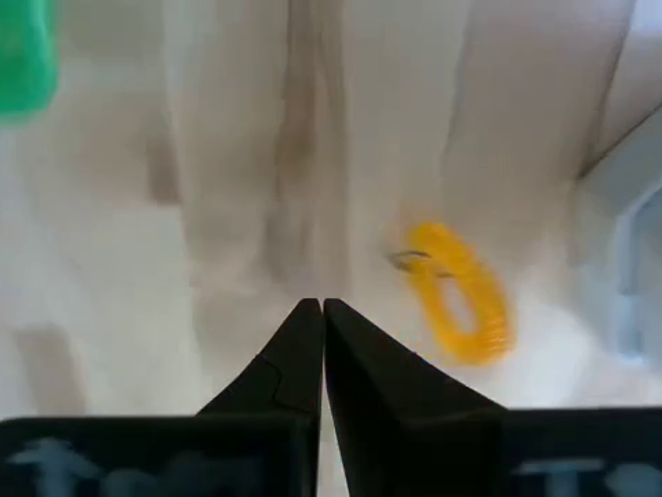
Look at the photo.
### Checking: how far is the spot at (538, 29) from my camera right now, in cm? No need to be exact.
14 cm

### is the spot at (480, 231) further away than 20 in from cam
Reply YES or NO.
NO

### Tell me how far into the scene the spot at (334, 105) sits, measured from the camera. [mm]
136 mm

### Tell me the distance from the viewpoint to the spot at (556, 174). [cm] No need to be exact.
17 cm

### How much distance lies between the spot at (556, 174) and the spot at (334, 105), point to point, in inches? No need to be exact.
3 in

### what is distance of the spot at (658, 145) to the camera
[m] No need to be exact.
0.15 m

